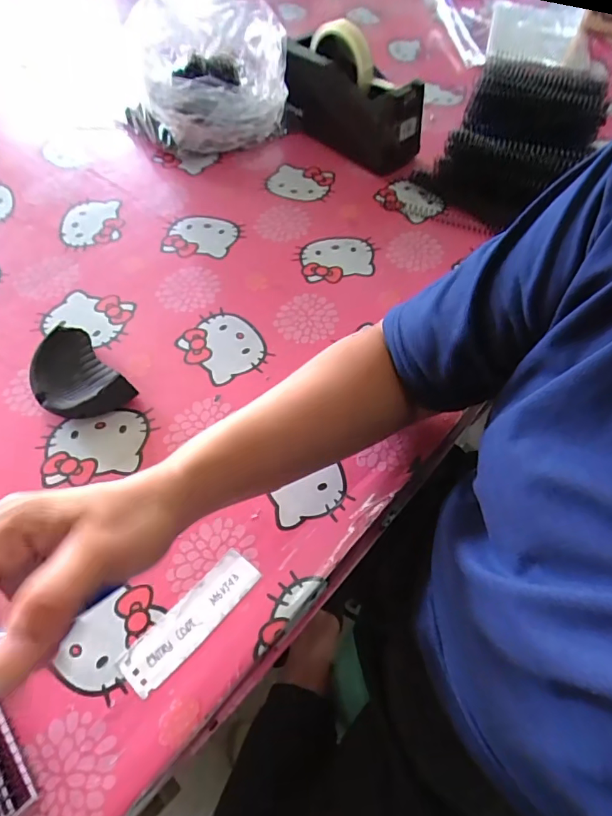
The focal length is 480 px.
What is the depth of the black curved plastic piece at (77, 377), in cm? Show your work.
Edge pixels: (52, 329), (122, 409)
Actual size ≈ 9.5 cm
Apparent size = sqrt((122 - 52)^2 + (409 - 329)^2) = 106 px
Depth = focal length * actual size / apparent size = 480 * 9.5 / 106 = 43.0 cm
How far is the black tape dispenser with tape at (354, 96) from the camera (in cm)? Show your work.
Edge pixels: (287, 41), (418, 153)
Actual size ≈ 22.2 cm
Apparent size = sqrt((418 - 287)^2 + (153 - 41)^2) = 172 px
Depth = focal length * actual size / apparent size = 480 * 22.2 / 172 = 62.0 cm
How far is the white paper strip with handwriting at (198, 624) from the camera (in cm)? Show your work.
Edge pixels: (128, 683), (250, 561)
Actual size ≈ 12.2 cm
Apparent size = sqrt((250 - 128)^2 + (683 - 561)^2) = 173 px
Depth = focal length * actual size / apparent size = 480 * 12.2 / 173 = 33.8 cm
